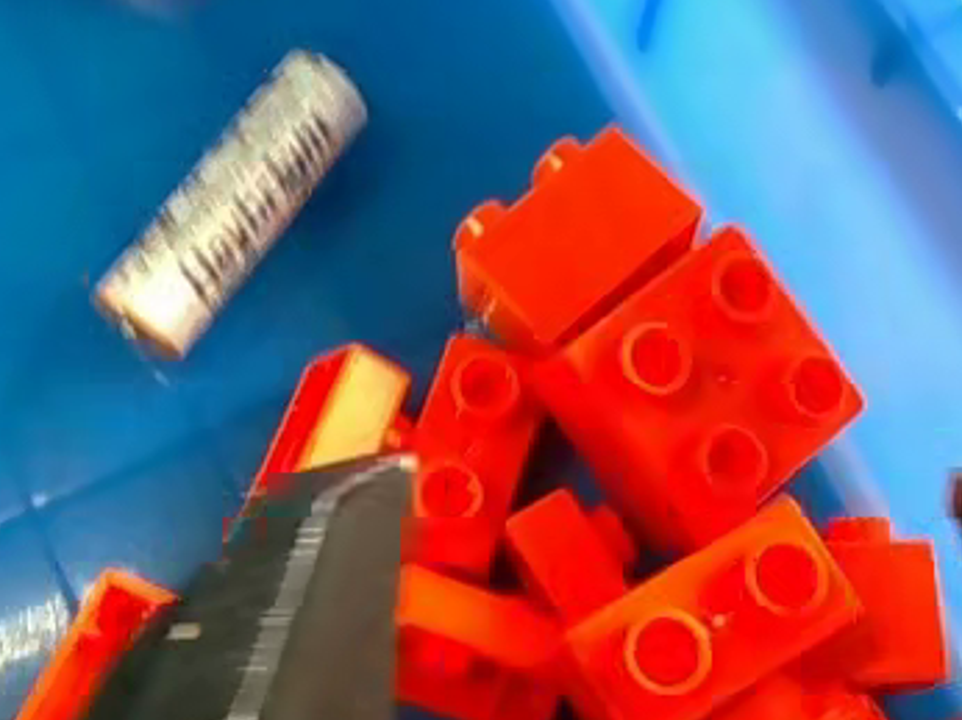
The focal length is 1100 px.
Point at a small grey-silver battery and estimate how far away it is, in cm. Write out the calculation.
Pixel: (248, 187)
Opposite edges: (128, 335), (343, 72)
Size in pixels = √((343 - 128)² + (335 - 72)²) = 340 px
True size ≈ 5.0 cm
Depth = focal length · true size / size in pixels = 1100 · 5.0 / 340 = 16.2 cm
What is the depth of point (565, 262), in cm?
14.8
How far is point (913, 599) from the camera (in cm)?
13.9
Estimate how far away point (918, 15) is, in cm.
11.4
